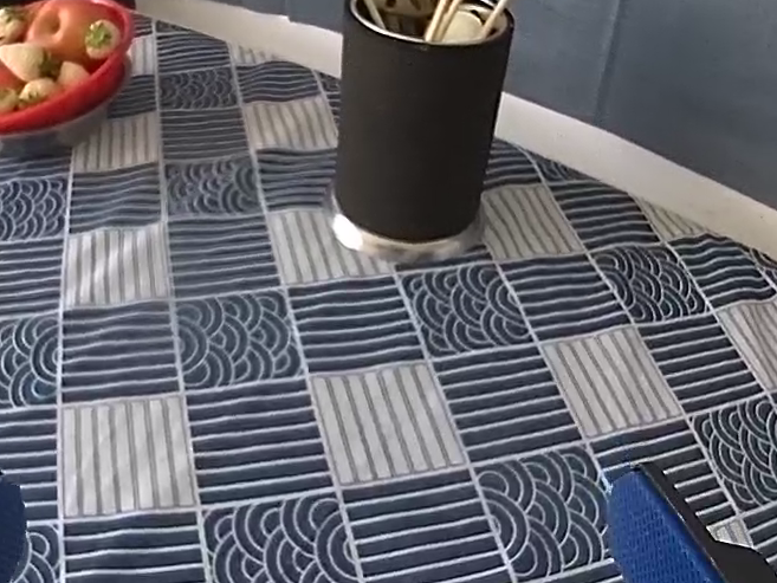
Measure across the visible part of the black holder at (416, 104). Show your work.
Actual size ~ 9.9 cm
Edge pixels: (340, 113), (496, 122)
Size in the image = sqrt((496 - 340)**2 + (122 - 113)**2) = 156 px
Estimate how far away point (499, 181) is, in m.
0.56
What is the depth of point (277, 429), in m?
0.40
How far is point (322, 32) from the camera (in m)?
0.73
